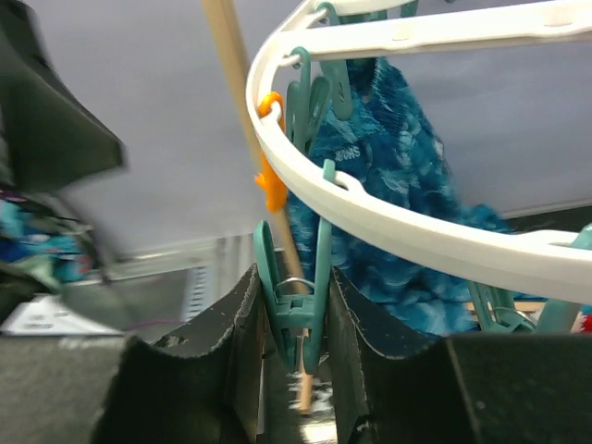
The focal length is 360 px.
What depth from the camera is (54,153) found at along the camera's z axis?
157mm

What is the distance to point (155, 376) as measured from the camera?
4.1cm

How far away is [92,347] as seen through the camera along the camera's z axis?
34 mm

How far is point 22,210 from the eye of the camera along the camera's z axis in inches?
24.58

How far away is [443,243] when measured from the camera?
9.0 centimetres

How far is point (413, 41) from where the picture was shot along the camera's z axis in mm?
166

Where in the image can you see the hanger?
(416, 233)

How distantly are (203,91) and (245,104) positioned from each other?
0.244 meters

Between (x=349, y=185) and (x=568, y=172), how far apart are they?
0.646m

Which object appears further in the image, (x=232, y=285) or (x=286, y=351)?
(x=232, y=285)

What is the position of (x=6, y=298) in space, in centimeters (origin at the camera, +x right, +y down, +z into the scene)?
(-32.3, 8.0, 39.4)

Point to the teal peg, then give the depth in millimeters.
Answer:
[294, 313], 125 millimeters

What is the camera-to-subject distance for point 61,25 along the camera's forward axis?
0.404 meters

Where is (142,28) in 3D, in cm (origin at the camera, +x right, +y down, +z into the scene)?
(-18.0, -22.7, 41.1)

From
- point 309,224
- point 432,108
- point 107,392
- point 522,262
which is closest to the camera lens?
point 107,392

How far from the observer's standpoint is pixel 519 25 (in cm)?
15.9

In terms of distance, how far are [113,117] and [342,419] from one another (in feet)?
1.701

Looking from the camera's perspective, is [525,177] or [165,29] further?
[525,177]

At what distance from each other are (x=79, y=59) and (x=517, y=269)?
1.691ft
